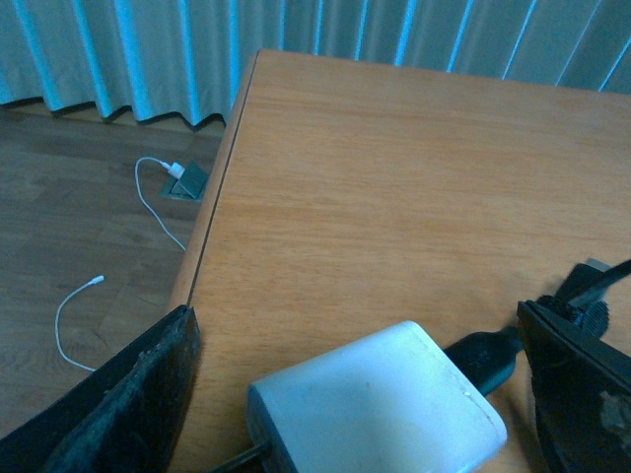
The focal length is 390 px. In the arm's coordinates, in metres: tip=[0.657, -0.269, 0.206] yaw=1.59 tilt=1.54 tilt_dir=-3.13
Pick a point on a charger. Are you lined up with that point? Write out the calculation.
Charger: pixel (375, 408)
Spot straight below the gripper: (348, 334)
Offset right in the picture ~ 0.005 m
Offset up in the picture ~ -0.021 m
Picture right, in the arm's axes = (cos(yaw), sin(yaw)) = (cos(1.59), sin(1.59)) = (-0.019, 1.000)
Picture up, in the arm's axes = (-sin(yaw), cos(yaw)) = (-1.000, -0.019)
Move = offset right * picture right + offset up * picture up = 0.005 * (-0.019, 1.000) + (-0.021) * (-1.000, -0.019) = (0.021, 0.005) m
Goal = tip + move = (0.657, -0.269) + (0.021, 0.005) = (0.678, -0.264) m
Distance to move = sqrt(0.021**2 + 0.005**2) = 0.022 m
Lined up (within 0.02 m)? 0.022 >= 0.02, so no
